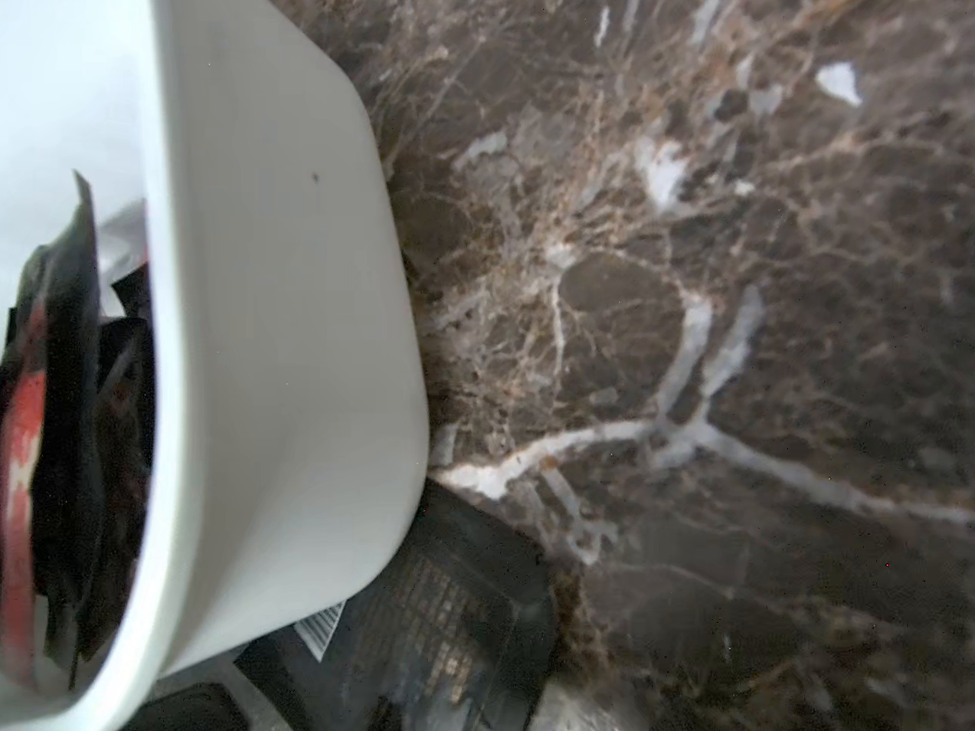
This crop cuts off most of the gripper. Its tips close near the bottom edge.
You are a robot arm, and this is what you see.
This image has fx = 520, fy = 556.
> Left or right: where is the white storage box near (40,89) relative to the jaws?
Left
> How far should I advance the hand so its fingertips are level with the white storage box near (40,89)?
10.4 cm
